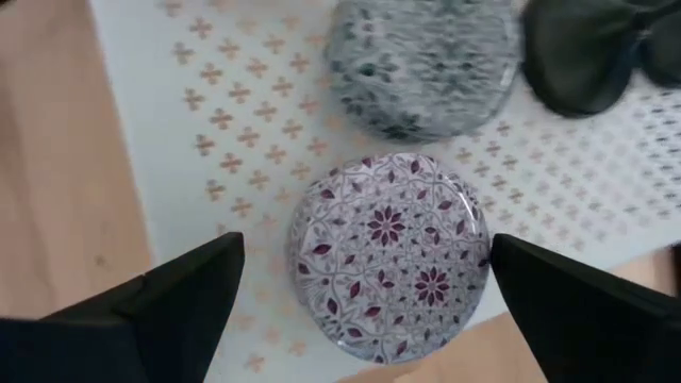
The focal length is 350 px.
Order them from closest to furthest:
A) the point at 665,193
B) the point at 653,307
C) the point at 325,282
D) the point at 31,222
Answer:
the point at 653,307 → the point at 325,282 → the point at 665,193 → the point at 31,222

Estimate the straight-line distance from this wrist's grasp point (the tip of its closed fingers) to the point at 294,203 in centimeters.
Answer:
3.6

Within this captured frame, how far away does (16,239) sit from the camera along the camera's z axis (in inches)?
8.95

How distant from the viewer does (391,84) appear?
9.8 centimetres

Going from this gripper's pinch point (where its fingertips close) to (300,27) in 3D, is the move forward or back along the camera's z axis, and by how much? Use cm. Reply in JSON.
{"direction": "forward", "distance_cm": 1.9}

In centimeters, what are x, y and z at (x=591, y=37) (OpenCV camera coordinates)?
(11.2, -6.8, 15.3)

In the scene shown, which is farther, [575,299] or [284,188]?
[284,188]

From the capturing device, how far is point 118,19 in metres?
0.111

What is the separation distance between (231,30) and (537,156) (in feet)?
0.476

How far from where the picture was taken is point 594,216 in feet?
0.574

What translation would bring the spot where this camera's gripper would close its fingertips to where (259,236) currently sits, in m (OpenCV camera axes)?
(-0.039, -0.002, 0.015)

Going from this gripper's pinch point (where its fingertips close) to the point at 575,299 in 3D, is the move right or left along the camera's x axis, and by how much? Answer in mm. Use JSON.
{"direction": "right", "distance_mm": 40}

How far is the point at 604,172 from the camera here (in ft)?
0.580

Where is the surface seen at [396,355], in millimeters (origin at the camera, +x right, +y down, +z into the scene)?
(16, 48, 99)

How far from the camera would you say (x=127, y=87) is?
0.112m

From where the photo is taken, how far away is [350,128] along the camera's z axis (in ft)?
0.443

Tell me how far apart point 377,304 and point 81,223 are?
0.236 metres

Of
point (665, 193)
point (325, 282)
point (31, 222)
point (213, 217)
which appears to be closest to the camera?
point (325, 282)

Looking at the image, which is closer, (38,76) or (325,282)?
(325,282)

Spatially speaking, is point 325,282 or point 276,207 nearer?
point 325,282

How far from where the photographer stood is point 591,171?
17.4cm

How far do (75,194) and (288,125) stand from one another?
0.653ft

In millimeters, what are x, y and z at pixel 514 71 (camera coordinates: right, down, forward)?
(57, -38, 112)

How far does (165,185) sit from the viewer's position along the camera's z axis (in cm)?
11.5

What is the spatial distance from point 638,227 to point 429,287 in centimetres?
16.0

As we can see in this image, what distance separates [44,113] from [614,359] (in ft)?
1.027

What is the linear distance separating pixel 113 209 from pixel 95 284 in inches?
2.13
